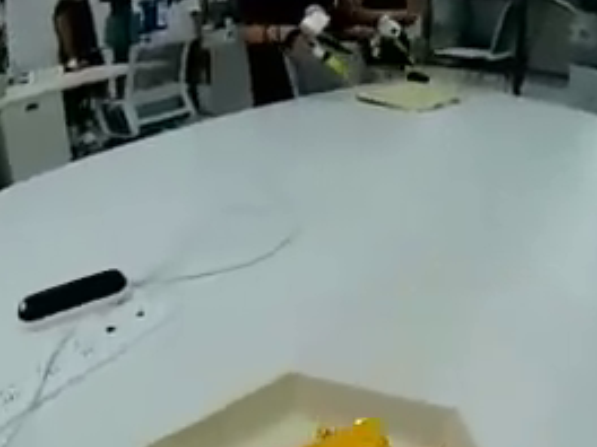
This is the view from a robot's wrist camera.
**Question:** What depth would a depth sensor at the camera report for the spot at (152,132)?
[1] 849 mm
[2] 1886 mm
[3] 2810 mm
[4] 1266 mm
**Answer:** 3

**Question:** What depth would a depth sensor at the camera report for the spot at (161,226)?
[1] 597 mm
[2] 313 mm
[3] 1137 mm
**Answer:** 1

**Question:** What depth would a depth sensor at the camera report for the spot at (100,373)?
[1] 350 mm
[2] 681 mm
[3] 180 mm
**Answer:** 1

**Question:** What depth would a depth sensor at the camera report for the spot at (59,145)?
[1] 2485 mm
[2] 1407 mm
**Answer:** 1

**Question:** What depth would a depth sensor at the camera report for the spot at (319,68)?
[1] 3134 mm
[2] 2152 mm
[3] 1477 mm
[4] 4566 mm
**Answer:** 3

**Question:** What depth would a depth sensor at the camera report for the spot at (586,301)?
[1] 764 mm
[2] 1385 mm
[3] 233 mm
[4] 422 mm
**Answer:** 4

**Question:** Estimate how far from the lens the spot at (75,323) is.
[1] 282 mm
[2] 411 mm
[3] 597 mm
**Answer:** 2

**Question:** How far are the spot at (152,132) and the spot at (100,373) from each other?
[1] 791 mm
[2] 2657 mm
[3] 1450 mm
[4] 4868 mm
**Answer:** 2

